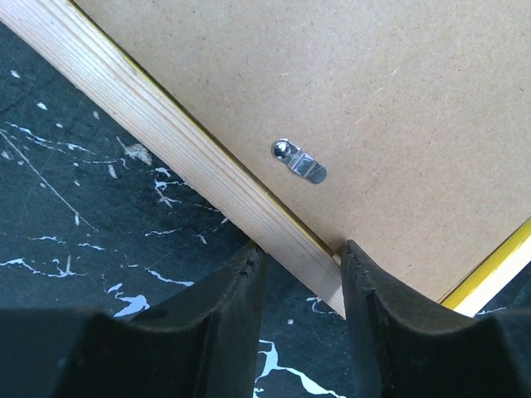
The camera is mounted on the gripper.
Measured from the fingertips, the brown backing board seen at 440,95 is 0.081 meters away.
